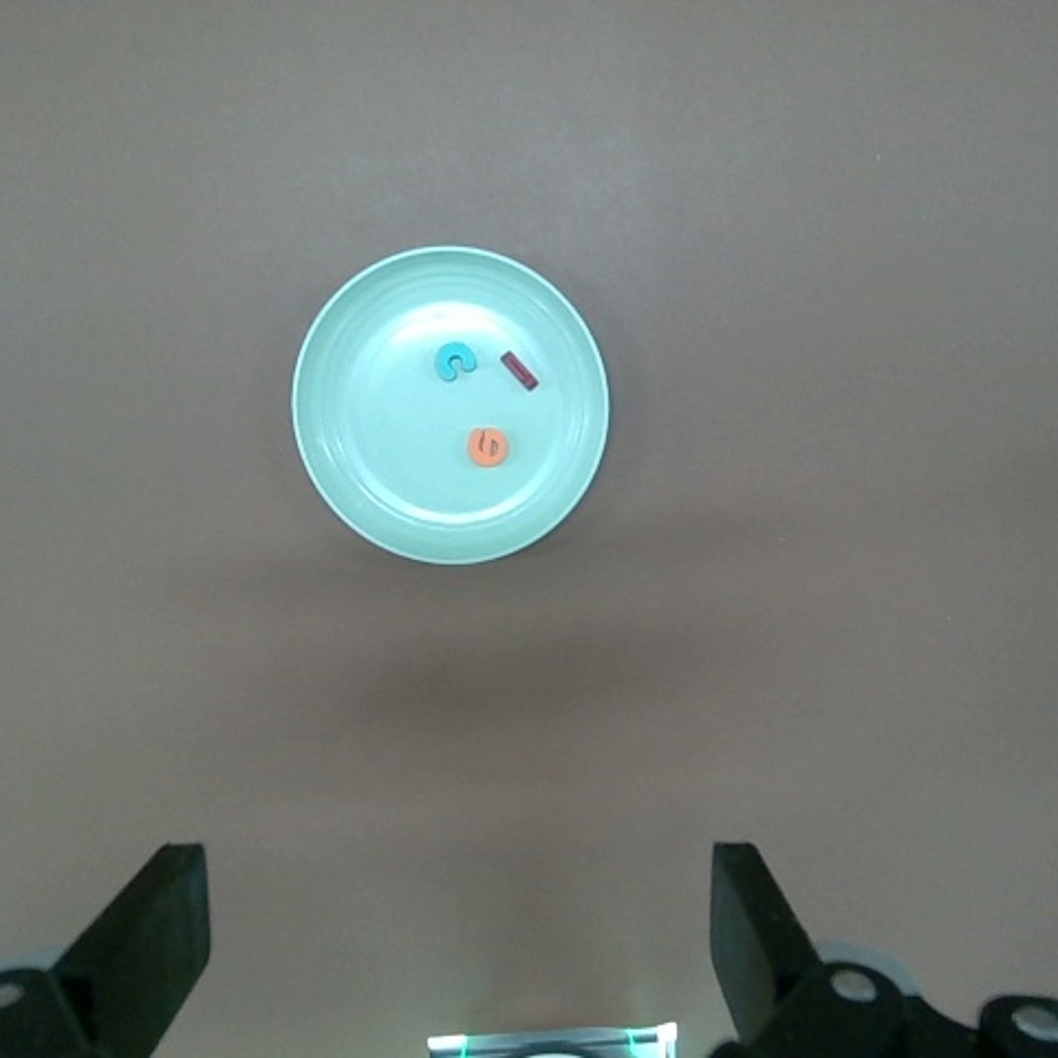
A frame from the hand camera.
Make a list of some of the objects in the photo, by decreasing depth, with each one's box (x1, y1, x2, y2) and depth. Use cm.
turquoise plate: [291, 247, 608, 564], 54.9 cm
blue letter: [436, 342, 478, 381], 53.9 cm

